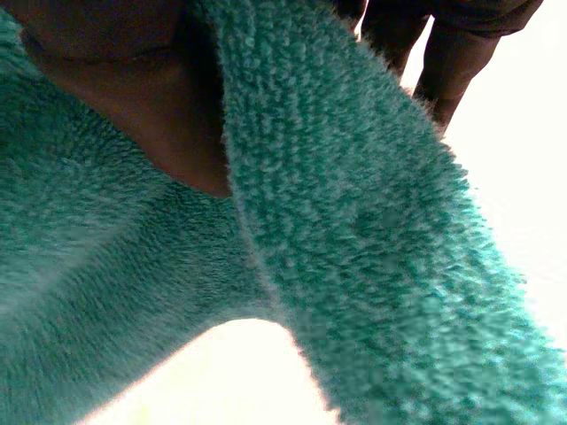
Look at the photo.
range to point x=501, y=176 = 561 mm
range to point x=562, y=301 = 472 mm
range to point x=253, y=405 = 489 mm
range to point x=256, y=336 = 528 mm
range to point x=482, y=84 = 640 mm
